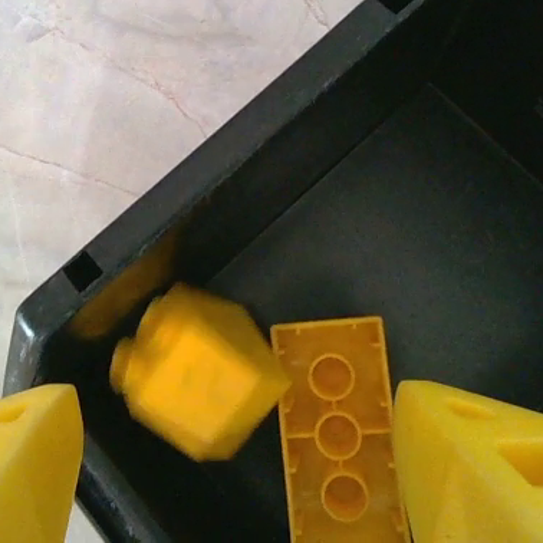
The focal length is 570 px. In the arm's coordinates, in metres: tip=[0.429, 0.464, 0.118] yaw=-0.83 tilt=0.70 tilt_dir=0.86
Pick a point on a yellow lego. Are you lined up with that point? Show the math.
Yellow lego: at (198, 377)
Where the gripper would land if lowered straight down: (259, 383)
Error right in the picture ~ -0.016 m
Error up in the picture ~ 0.001 m
Picture right, in the arm's axes = (cos(yaw), sin(yaw)) = (cos(-0.83), sin(-0.83)) = (0.675, -0.738)
Picture up, in the arm's axes = (-sin(yaw), cos(yaw)) = (0.738, 0.675)
Move = error right * picture right + error up * picture up = -0.016 * (0.675, -0.738) + 0.001 * (0.738, 0.675) = (-0.010, 0.012) m
Goal = tip + move = (0.429, 0.464) + (-0.010, 0.012) = (0.419, 0.476) m
Length of the move = sqrt((-0.010)**2 + 0.012**2) = 0.016 m
Lined up (within 0.02 m)? 0.016 < 0.02, so yes
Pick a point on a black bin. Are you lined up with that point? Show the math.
Black bin: at (464, 173)
Where the gripper would land if lowered straight down: (259, 383)
Error right in the picture ~ 0.068 m
Error up in the picture ~ 0.064 m
Picture right, in the arm's axes = (cos(yaw), sin(yaw)) = (cos(-0.83), sin(-0.83)) = (0.675, -0.738)
Picture up, in the arm's axes = (-sin(yaw), cos(yaw)) = (0.738, 0.675)
Move = error right * picture right + error up * picture up = 0.068 * (0.675, -0.738) + 0.064 * (0.738, 0.675) = (0.093, -0.007) m
Goal = tip + move = (0.429, 0.464) + (0.093, -0.007) = (0.522, 0.457) m
Length of the move = sqrt(0.093**2 + (-0.007)**2) = 0.093 m
Lined up (within 0.02 m)? 0.093 >= 0.02, so no
